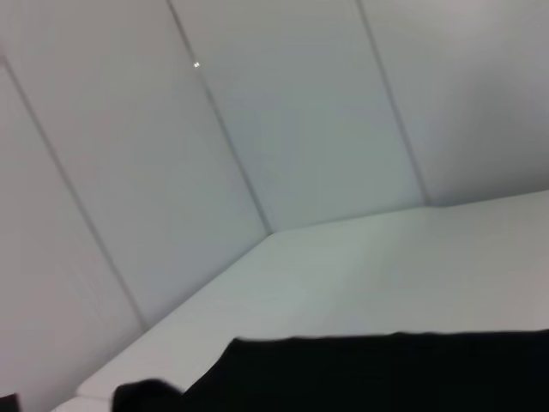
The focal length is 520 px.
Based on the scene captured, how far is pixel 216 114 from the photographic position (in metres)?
1.17

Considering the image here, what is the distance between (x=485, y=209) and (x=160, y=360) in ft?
1.93

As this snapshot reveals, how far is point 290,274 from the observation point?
94.6cm

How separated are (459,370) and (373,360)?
0.10m

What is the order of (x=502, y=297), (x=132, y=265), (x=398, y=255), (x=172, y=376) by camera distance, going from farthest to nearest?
(x=132, y=265), (x=398, y=255), (x=172, y=376), (x=502, y=297)

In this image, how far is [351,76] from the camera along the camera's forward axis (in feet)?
3.21

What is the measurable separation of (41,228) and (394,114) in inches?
25.52

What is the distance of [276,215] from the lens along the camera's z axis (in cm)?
123.0

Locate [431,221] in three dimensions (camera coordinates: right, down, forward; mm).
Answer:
(272, 23, 931)

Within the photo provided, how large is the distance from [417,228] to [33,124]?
67.7 centimetres

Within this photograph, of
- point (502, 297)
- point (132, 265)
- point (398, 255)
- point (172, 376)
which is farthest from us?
point (132, 265)

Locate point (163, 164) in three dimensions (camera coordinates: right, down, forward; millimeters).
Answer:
(-235, -88, 1050)

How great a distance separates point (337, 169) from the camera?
1.09 metres

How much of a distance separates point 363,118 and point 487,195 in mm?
268

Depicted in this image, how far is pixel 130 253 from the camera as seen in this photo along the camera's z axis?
978 millimetres

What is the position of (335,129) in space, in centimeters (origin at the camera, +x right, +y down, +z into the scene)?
(11.3, -15.9, 104.6)

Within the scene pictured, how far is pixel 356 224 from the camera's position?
1.08 metres

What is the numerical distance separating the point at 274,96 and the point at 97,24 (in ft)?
1.19

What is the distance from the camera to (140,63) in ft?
3.39

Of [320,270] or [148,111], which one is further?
[148,111]

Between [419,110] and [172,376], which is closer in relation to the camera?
[172,376]

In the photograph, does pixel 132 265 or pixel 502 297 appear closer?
pixel 502 297

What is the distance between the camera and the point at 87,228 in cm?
92.2
